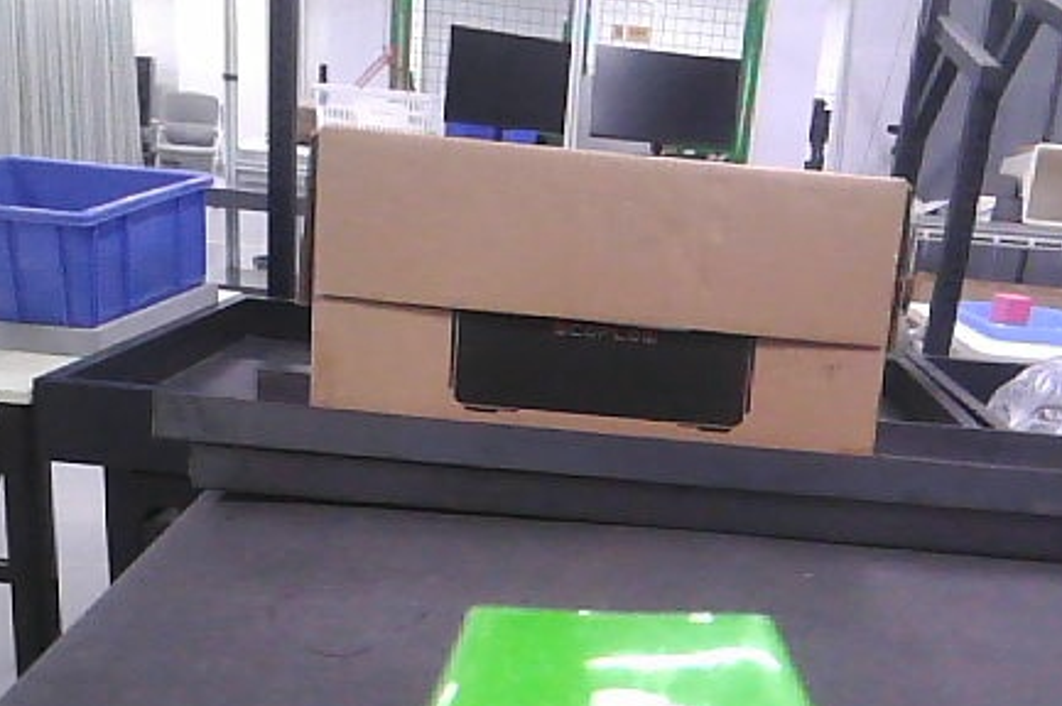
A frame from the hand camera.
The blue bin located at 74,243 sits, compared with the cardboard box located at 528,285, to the left in the photo.
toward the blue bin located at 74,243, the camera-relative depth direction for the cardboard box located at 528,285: farther
